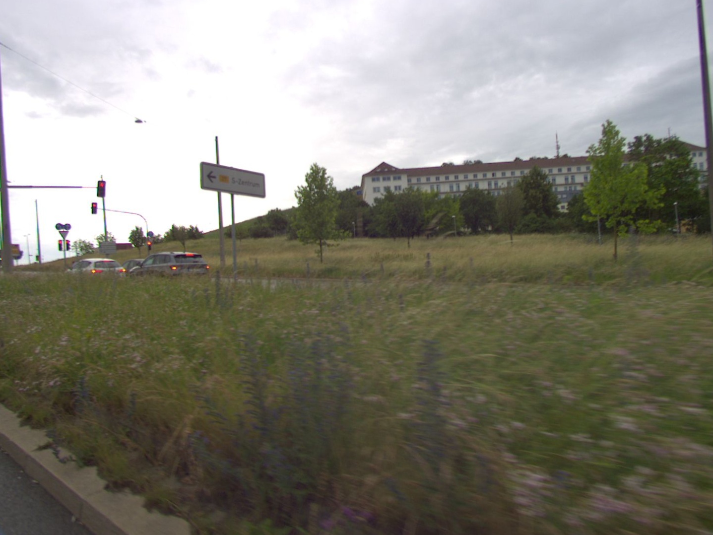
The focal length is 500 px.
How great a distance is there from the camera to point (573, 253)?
2865cm

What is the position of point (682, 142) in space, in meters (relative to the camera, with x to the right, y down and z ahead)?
(35.33, -13.21, 53.32)

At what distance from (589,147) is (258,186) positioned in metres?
19.2

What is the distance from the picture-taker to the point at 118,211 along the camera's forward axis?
154ft

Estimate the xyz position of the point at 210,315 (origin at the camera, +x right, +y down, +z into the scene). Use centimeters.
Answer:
(-216, 69, 734)

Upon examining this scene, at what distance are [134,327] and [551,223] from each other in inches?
2981

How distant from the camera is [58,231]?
3996 cm

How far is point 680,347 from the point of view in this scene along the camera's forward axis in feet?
10.9

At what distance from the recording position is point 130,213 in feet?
157

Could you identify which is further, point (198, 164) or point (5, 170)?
point (5, 170)

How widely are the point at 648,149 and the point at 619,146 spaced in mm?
37217

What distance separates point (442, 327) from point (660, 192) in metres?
22.1

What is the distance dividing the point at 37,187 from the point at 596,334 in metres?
32.1

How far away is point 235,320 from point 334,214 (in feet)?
100

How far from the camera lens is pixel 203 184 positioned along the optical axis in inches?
428

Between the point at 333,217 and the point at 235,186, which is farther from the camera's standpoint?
the point at 333,217

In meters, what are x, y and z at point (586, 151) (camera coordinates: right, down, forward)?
(11.48, -5.64, 24.62)

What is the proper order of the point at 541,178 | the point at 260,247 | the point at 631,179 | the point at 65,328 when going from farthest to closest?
the point at 541,178 → the point at 260,247 → the point at 631,179 → the point at 65,328

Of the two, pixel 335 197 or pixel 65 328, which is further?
pixel 335 197

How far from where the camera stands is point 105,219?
62.0m

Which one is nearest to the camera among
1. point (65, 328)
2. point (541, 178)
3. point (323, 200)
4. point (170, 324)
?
point (65, 328)

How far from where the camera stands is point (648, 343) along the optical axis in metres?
3.40

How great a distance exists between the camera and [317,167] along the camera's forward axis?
125ft
